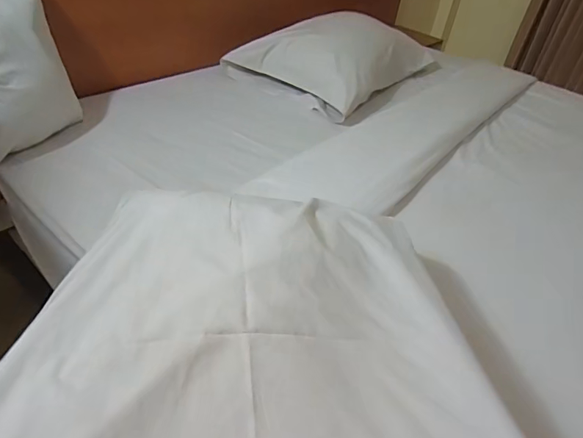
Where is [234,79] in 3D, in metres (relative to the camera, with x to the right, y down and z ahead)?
(-0.181, -0.445, 1.348)

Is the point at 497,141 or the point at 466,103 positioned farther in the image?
the point at 466,103

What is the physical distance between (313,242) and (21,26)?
0.811 m

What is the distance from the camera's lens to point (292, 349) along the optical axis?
1.417ft

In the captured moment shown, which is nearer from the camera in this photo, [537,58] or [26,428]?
[26,428]

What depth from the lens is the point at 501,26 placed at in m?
2.342

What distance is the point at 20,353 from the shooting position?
0.406m

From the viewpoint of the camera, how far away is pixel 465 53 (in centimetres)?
252.4

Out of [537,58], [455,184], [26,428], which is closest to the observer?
[26,428]

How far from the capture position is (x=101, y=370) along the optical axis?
392mm

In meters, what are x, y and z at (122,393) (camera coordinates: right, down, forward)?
(-0.150, 0.154, 0.376)

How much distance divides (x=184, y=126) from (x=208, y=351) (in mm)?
850

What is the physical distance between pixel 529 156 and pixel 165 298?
41.42 inches

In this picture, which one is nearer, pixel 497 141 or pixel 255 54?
pixel 497 141

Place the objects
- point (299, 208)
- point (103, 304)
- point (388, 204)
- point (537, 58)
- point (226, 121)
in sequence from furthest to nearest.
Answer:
point (537, 58), point (226, 121), point (388, 204), point (299, 208), point (103, 304)

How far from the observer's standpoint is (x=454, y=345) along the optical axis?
18.20 inches

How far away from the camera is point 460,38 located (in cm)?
251.3

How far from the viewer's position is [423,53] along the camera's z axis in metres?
1.628

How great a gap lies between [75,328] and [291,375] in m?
0.223

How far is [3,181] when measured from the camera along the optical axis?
2.844 ft

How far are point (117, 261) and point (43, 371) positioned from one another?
14.9 centimetres

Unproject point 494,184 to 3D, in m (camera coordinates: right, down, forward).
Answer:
(0.476, -0.082, 0.986)

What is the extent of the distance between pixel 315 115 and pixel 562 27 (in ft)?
5.952
